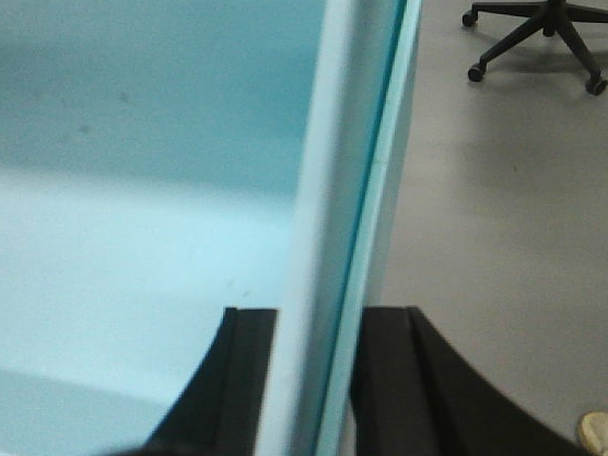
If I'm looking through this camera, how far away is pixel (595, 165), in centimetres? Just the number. 152.8
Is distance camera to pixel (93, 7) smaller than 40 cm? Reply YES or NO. YES
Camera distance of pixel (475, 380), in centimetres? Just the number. 8.8
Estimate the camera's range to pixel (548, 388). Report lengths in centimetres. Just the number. 123.1
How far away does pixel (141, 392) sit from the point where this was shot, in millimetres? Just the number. 212
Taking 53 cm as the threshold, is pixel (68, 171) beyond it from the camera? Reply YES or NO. NO
